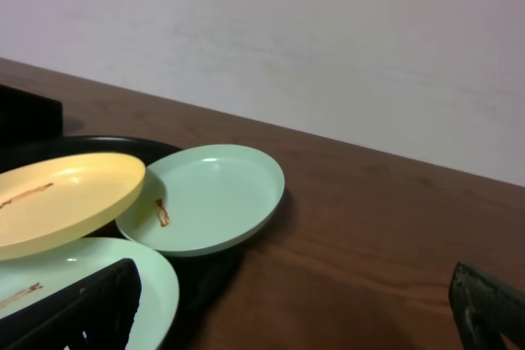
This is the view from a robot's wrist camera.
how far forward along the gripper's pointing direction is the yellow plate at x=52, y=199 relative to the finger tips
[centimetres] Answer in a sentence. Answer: For the fingertips to be even with the yellow plate at x=52, y=199, the arm must advance 22.3 cm.
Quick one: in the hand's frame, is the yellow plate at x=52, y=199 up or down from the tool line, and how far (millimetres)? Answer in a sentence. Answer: The up/down offset of the yellow plate at x=52, y=199 from the tool axis, in gripper coordinates, is 95 mm down.
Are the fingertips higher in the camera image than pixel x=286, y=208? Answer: No.
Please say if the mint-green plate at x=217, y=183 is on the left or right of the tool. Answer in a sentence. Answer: For alignment with the mint-green plate at x=217, y=183, the direction of travel is left.
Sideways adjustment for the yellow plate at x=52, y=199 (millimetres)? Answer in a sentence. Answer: I need to move sideways to line up with the yellow plate at x=52, y=199, and the move is 259 mm left.
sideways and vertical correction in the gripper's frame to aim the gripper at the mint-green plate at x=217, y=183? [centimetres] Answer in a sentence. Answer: The sideways and vertical offset from the gripper's axis to the mint-green plate at x=217, y=183 is 9.3 cm left and 10.2 cm down.
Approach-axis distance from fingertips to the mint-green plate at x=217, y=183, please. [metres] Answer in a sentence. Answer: The mint-green plate at x=217, y=183 lies ahead of the gripper tips, along the gripper axis, by 0.279 m.
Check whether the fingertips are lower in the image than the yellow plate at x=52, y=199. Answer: Yes.
